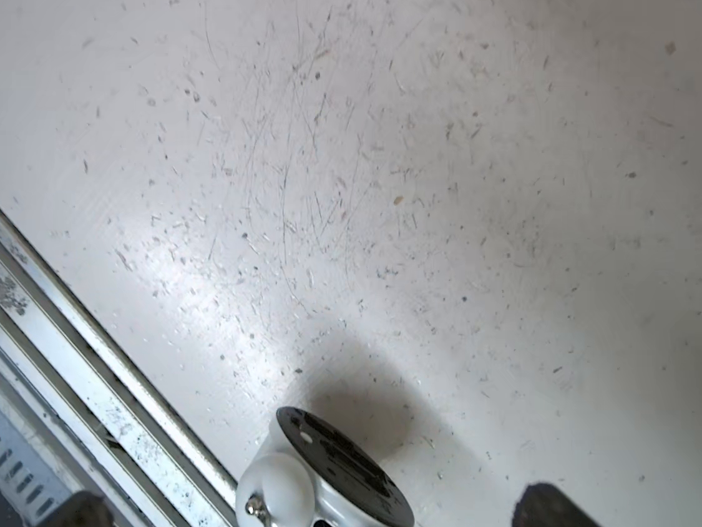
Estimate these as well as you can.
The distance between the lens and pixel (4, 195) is 25.9 cm.
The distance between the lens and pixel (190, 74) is 25.8 cm.
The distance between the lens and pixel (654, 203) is 26.4 cm.
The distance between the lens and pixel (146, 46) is 25.7 cm.
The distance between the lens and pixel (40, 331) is 26.2 cm.
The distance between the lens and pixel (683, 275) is 26.6 cm.
